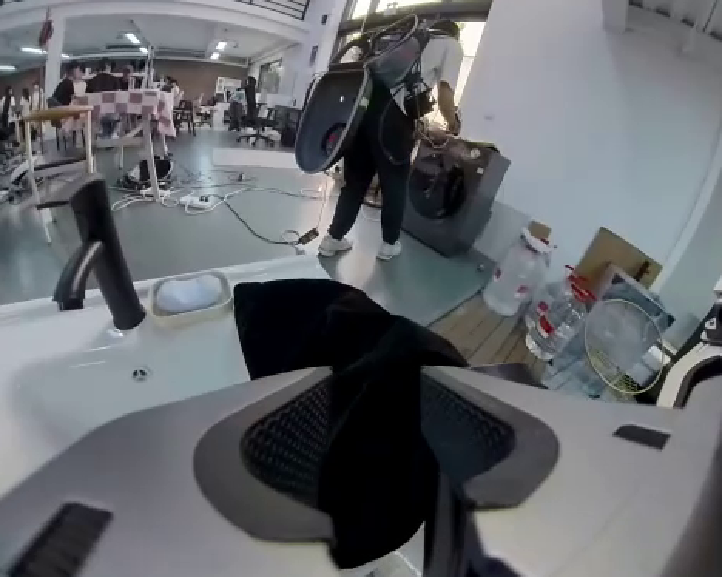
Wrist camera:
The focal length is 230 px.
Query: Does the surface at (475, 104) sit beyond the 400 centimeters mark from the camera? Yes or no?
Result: no
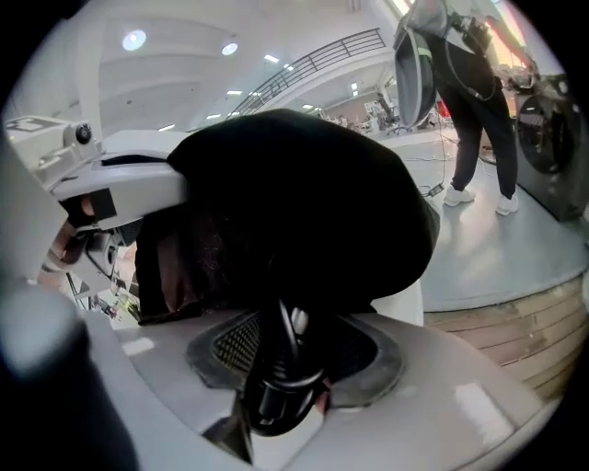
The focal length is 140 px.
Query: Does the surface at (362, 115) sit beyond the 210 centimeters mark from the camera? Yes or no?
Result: yes
